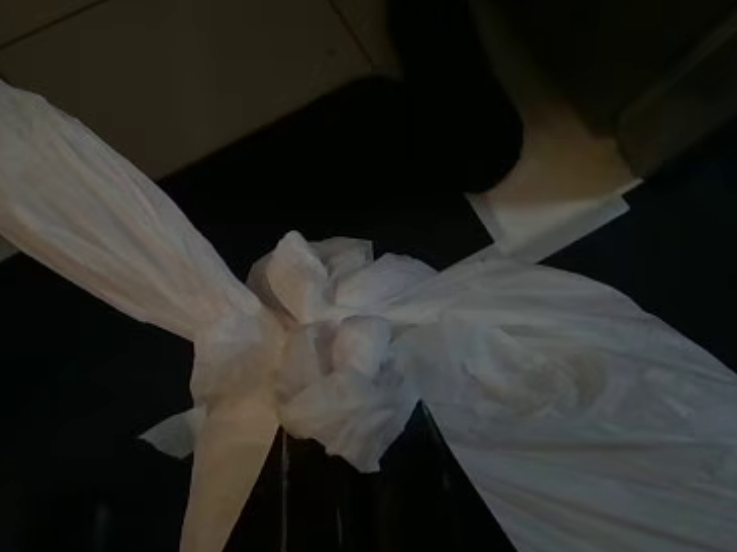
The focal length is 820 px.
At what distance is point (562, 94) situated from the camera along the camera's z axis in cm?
69.0

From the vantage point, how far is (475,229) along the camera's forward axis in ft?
2.163

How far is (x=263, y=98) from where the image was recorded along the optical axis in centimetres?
65.8

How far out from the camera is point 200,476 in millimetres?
105

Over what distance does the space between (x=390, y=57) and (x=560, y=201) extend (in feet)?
0.597

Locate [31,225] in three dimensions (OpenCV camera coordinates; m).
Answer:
(-0.043, -0.006, 0.100)

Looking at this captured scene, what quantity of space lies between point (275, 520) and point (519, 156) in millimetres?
629

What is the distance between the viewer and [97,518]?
567 millimetres

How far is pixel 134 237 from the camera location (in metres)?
0.101

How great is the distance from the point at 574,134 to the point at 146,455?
16.75 inches

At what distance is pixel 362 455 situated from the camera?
0.083 m

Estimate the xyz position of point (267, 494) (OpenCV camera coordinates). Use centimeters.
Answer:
(-1.0, 2.1, 7.7)

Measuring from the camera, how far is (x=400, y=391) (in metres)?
0.088

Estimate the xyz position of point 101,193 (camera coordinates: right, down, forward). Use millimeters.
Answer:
(-33, -10, 98)

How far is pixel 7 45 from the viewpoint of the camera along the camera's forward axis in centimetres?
63.3

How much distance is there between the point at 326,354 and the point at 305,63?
611 mm
